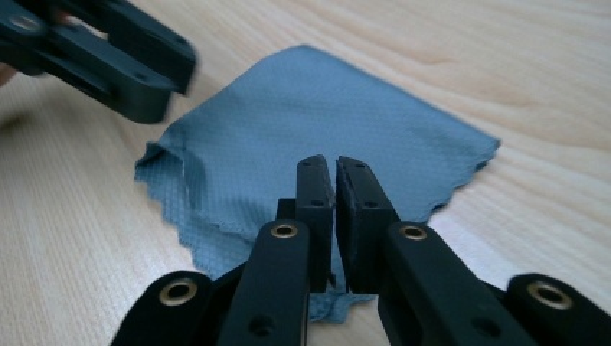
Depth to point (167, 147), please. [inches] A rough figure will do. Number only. 6
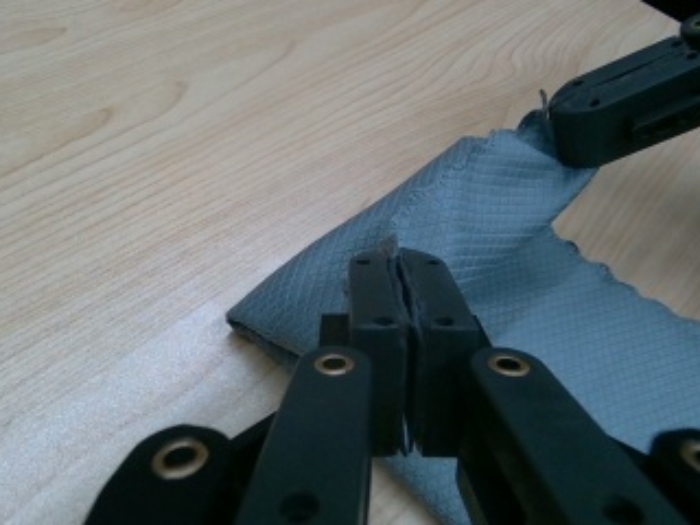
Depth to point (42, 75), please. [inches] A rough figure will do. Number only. 7
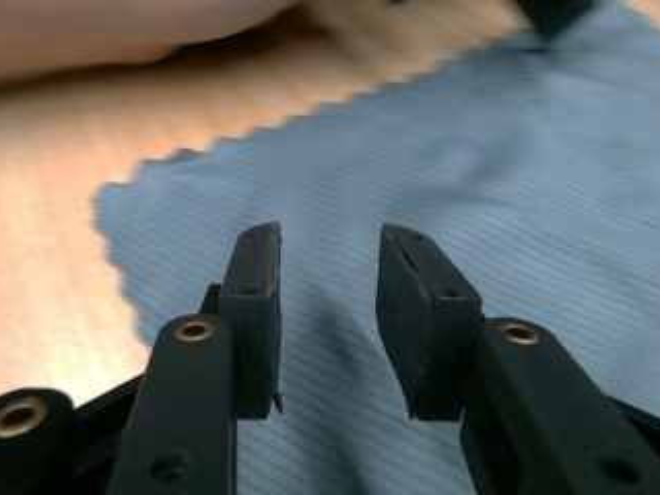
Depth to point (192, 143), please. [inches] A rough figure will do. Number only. 6
